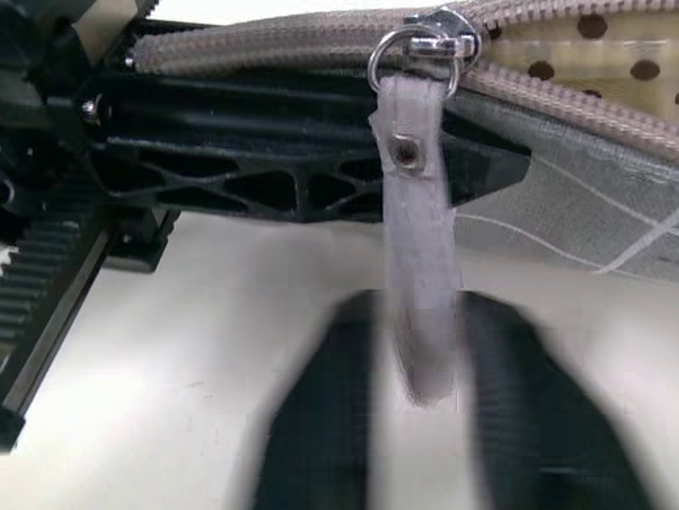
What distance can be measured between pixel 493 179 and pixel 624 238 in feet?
0.109

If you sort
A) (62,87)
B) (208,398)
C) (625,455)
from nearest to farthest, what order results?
(625,455) < (62,87) < (208,398)

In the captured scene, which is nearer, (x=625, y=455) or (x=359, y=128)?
(x=625, y=455)

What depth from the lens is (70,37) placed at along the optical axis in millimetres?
83

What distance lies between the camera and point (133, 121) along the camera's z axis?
94 millimetres

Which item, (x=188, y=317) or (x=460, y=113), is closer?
(x=460, y=113)

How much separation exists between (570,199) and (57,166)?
0.099 metres

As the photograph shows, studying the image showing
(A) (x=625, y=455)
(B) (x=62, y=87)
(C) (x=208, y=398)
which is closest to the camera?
(A) (x=625, y=455)

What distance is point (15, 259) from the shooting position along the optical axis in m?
0.092

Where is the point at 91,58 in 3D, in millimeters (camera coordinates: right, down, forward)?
(-42, -33, 89)

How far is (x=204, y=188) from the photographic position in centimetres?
9.8

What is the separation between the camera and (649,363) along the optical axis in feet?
0.444

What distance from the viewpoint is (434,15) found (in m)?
0.079

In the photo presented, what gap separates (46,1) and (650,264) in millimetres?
122

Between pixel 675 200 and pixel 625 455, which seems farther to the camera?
pixel 675 200

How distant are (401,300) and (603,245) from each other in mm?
55

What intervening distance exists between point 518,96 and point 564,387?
1.83 inches

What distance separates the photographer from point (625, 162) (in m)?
0.085

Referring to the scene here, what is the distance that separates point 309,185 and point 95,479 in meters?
0.101

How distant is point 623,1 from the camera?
74mm

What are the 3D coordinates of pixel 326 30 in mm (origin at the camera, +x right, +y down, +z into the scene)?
(-2, -36, 85)

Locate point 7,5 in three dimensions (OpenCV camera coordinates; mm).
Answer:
(-45, -34, 73)

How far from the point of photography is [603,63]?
0.082m
